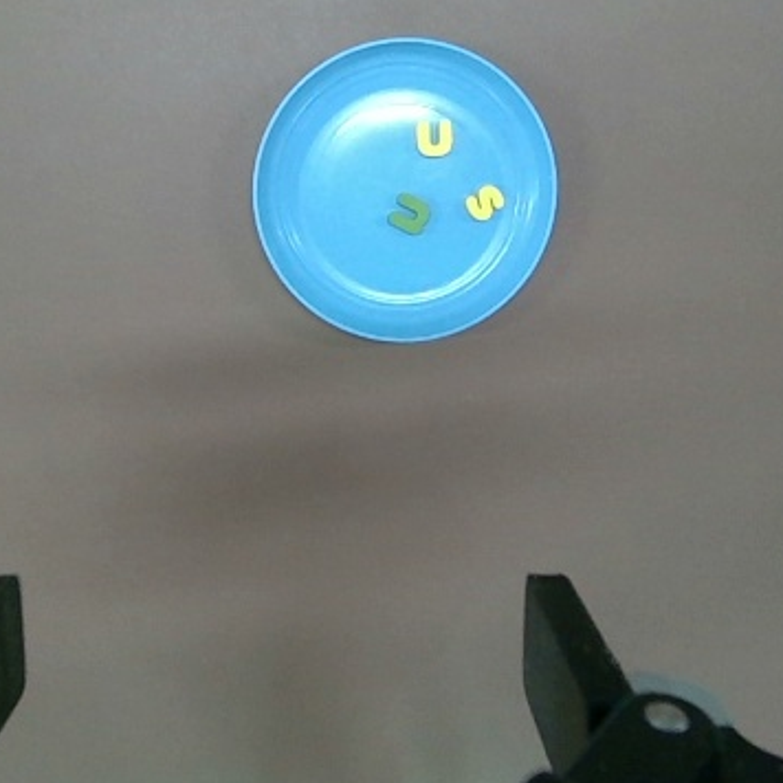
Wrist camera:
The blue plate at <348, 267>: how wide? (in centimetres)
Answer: Maybe 19.9 cm.
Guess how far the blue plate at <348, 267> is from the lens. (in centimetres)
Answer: The camera is 57.7 cm from the blue plate at <348, 267>.
